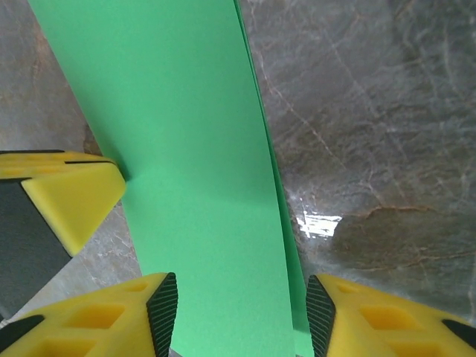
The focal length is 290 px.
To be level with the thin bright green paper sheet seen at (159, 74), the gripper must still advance 1.7 in.
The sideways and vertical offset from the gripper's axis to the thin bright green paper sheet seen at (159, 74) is 1.2 in left and 2.3 in up.
